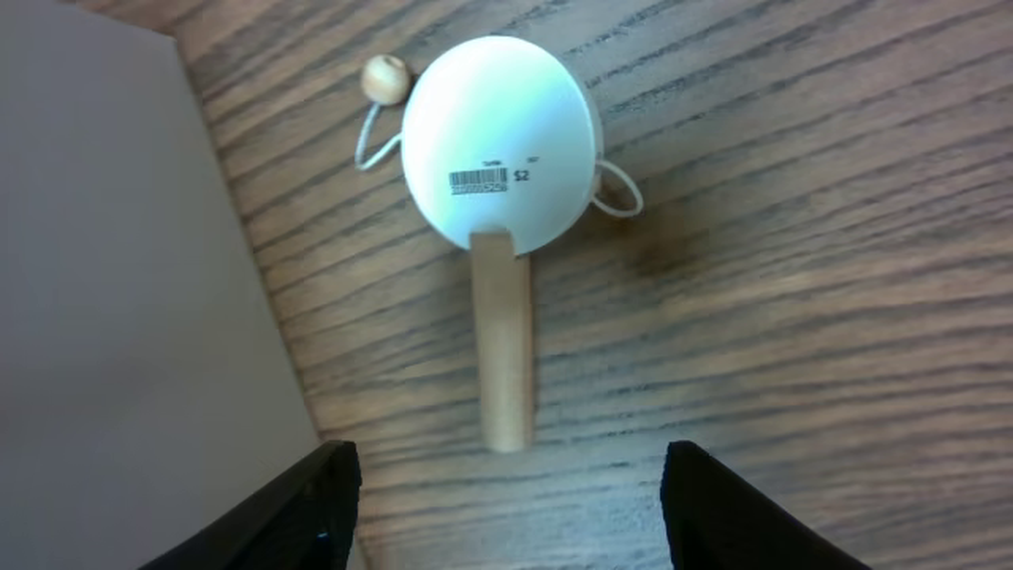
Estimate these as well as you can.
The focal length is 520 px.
<question>Quick question, how long is the wooden handle at (x=500, y=269)?</question>
<answer>Around 2 inches</answer>
<question>Guess how far the wooden handle at (x=500, y=269) is from the lens.</question>
<answer>Around 5 inches</answer>
<question>For a 1 inch opening, is the wooden handle at (x=500, y=269) narrow enough?</question>
<answer>Yes</answer>
